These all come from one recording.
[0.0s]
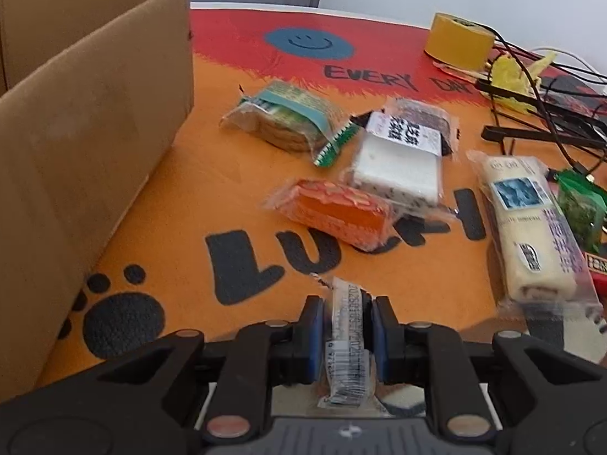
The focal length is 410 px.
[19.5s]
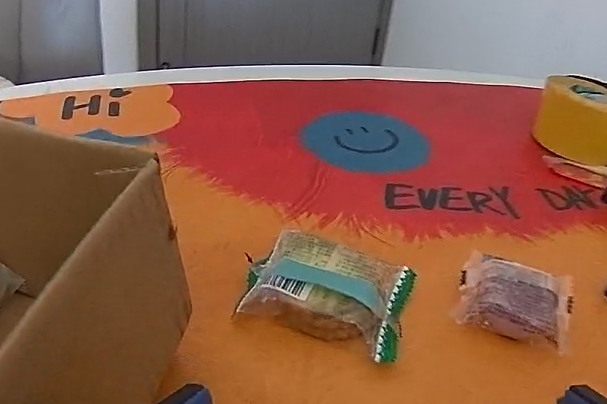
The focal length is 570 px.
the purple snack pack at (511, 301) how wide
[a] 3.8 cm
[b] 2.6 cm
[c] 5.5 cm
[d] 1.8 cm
a
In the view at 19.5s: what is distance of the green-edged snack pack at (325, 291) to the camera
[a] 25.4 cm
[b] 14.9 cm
a
